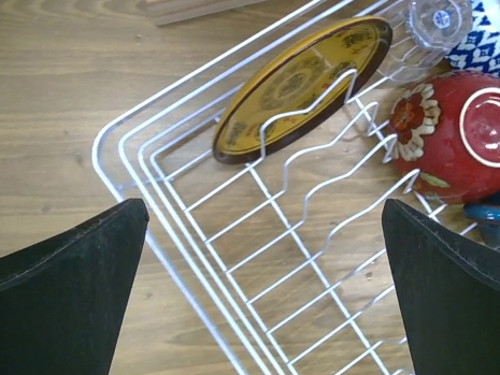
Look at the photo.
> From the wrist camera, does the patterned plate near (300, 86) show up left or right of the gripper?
right
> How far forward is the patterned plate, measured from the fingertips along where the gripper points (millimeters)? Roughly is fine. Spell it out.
one hundred fifty-six millimetres
